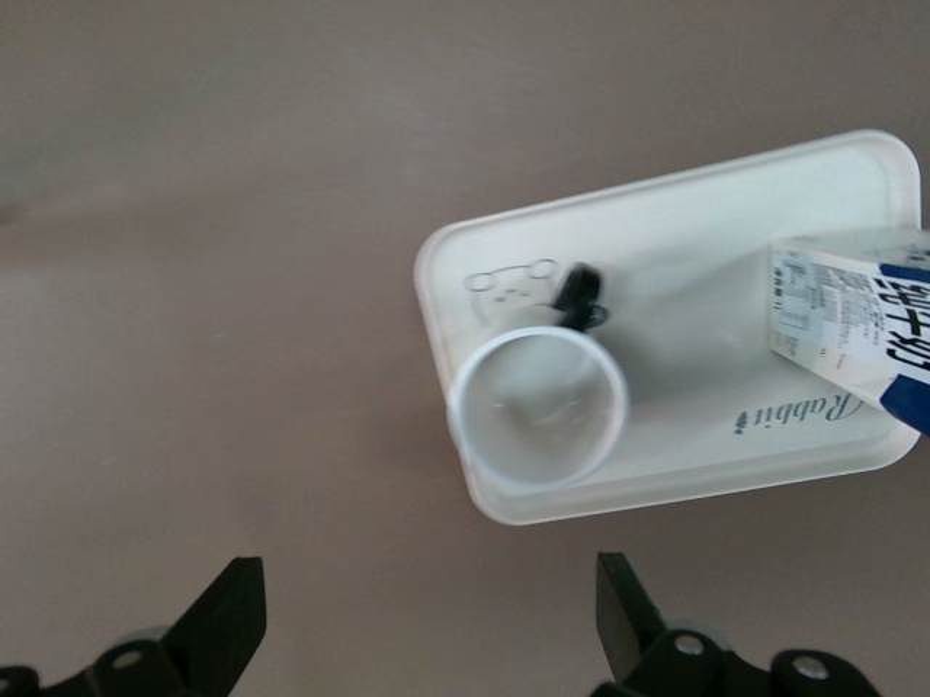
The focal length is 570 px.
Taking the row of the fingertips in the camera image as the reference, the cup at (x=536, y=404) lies above it.
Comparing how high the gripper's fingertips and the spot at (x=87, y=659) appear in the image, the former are higher.
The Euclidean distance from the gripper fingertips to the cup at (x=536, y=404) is 23.9cm.
